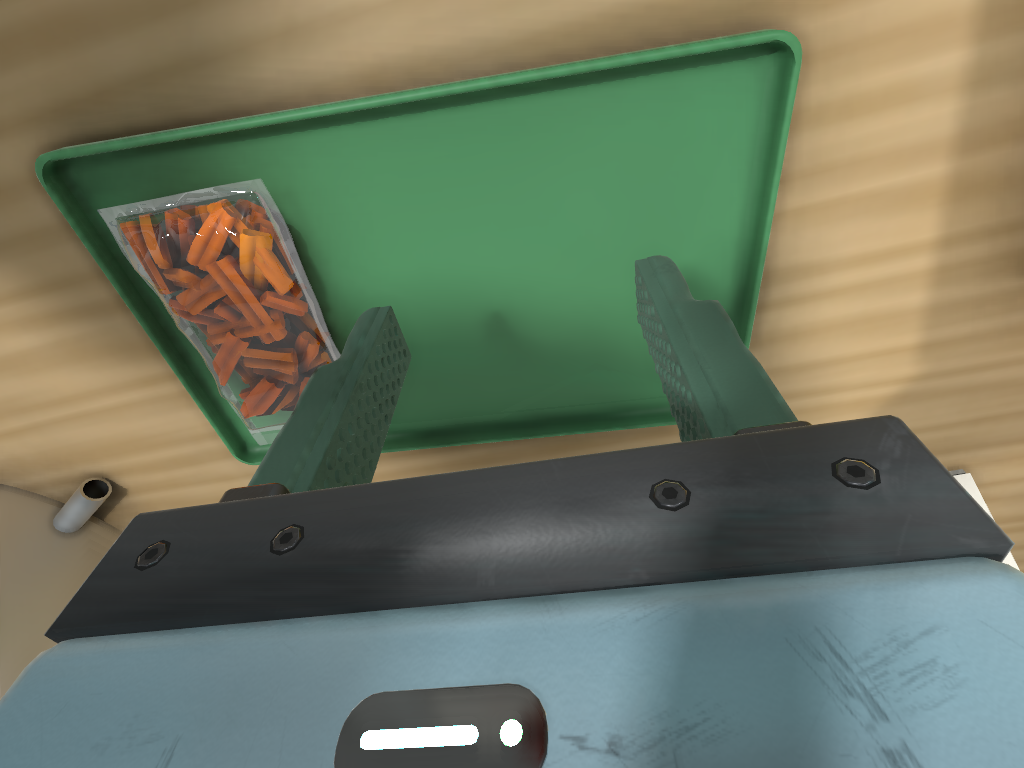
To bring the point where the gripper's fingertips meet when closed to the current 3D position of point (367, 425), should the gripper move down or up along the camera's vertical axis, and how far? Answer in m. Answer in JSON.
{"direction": "down", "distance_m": 0.033}

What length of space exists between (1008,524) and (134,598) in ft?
1.564

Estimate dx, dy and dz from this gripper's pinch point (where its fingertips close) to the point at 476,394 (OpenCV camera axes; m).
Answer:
(-0.020, 0.028, 0.111)

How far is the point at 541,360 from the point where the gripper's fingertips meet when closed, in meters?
0.099

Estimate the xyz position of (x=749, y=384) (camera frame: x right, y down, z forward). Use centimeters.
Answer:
(4.3, 0.0, 8.9)

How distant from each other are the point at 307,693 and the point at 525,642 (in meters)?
0.022

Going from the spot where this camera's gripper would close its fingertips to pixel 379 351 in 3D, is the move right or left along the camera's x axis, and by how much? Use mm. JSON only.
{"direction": "left", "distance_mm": 37}

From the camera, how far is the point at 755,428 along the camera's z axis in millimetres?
79

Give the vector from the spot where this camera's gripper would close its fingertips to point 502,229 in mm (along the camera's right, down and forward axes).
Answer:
(-5, -43, 56)

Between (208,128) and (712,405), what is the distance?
19.4cm

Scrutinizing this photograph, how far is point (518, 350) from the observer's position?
0.802ft

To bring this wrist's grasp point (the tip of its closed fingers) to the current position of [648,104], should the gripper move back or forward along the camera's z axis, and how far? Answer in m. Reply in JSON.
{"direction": "forward", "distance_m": 0.027}

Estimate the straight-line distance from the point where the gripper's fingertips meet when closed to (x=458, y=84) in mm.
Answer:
83

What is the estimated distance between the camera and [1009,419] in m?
0.275

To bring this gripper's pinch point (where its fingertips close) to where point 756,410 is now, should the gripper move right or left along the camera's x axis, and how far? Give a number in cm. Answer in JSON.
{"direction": "right", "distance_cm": 4.1}

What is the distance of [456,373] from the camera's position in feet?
0.832

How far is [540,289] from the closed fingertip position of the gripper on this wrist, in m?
0.077

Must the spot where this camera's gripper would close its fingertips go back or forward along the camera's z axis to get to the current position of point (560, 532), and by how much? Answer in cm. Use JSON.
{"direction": "back", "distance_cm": 9.3}

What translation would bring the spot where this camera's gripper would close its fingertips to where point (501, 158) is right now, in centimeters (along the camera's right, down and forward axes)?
(-0.5, -6.5, 3.8)

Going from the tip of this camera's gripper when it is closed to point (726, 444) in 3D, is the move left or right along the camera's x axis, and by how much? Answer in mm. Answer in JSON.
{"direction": "right", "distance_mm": 27}
